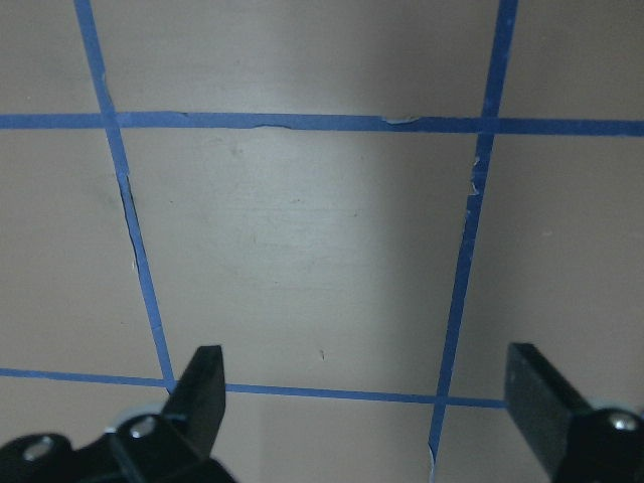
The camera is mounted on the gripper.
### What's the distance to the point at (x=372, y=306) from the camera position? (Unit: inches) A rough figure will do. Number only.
14

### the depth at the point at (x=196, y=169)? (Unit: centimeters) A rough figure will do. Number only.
32

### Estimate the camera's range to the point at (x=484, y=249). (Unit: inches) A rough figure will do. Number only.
13

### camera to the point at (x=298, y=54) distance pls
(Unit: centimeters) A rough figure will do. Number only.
28

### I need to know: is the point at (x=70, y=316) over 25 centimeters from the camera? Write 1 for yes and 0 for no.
1

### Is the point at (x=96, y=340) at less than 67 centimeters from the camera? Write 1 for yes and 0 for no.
1

